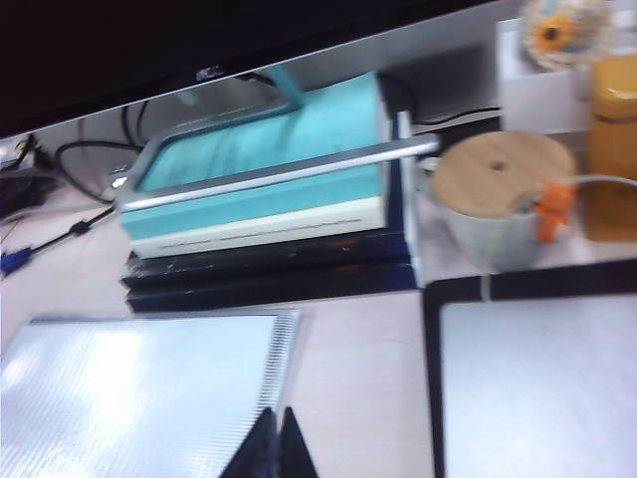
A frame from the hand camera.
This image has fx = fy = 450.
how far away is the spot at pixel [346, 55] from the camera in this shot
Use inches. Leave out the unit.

21.7

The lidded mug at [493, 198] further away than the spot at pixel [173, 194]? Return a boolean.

False

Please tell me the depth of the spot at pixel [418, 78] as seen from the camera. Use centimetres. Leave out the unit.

56.0

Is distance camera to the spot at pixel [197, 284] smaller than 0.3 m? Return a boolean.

False

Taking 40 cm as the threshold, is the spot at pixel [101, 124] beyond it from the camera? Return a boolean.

True

